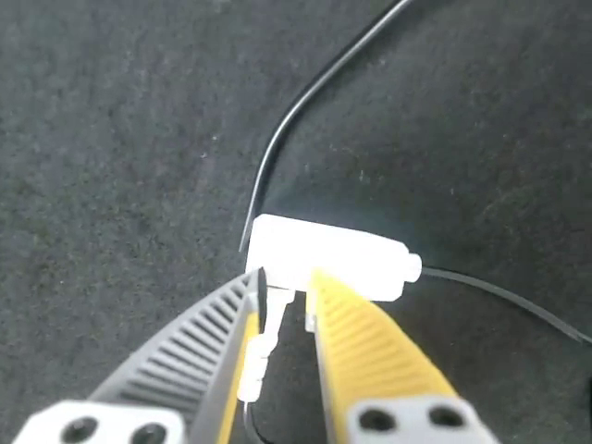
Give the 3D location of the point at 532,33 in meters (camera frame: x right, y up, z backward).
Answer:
(0.072, 0.054, -0.123)

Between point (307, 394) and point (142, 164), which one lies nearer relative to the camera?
point (142, 164)

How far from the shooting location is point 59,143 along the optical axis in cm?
13.6

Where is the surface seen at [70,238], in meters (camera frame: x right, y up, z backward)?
(-0.076, -0.008, -0.150)

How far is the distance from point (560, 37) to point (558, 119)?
0.083 ft

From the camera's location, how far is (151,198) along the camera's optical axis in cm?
14.4

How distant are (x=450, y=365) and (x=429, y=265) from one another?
0.052 metres

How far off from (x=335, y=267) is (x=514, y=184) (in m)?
0.068

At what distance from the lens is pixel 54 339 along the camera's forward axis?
0.553 ft

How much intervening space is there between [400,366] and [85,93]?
0.117m

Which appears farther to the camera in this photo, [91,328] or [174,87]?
[91,328]

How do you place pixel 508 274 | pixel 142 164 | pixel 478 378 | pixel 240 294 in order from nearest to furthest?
pixel 240 294 < pixel 142 164 < pixel 508 274 < pixel 478 378

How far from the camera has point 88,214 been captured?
14.6cm

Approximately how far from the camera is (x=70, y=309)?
163 millimetres

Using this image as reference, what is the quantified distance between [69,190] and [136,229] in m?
0.025

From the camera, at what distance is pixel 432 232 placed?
151 mm

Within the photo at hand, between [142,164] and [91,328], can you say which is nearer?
[142,164]

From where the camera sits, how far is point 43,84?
12.8 cm

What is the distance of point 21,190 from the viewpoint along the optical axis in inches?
5.60

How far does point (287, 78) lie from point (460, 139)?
5.9cm

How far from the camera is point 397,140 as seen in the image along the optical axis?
13.7cm

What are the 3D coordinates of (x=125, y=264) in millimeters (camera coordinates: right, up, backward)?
(-59, -18, -155)

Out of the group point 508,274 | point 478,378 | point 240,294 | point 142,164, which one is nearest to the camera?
point 240,294
